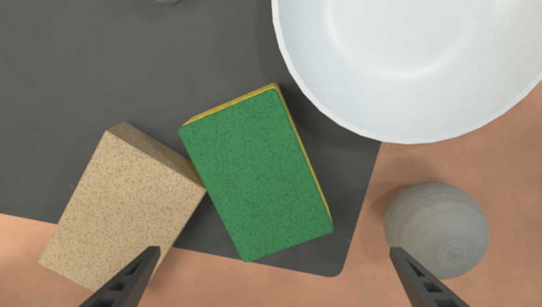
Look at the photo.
Question: Give me the range from the camera to the box at 123,207. (Unit: millimeters)
Answer: 218 millimetres

Question: distance from camera to the spot at 473,103? (Unit: millimeters)
Answer: 197 millimetres

Question: Does the sponge at 257,173 lie beyond 390 millimetres of the camera? True or false?
Answer: false

Question: I'd like the distance from the camera to the ball at 438,228. (Unit: millimeters)
Answer: 188 millimetres

Question: how far the spot at 47,83 from the ball at 438,228
(Unit: millimeters)
Answer: 243 millimetres

Question: how far the box at 123,207 from the sponge at 257,173
(Unit: millimeters)
Answer: 86 millimetres

Question: How far back from the lens is the spot at 248,229? (Unit: millimeters)
Answer: 212 millimetres

Question: Could you estimate how far the spot at 402,12 is from the camera? (Unit: millimeters)
Answer: 202 millimetres

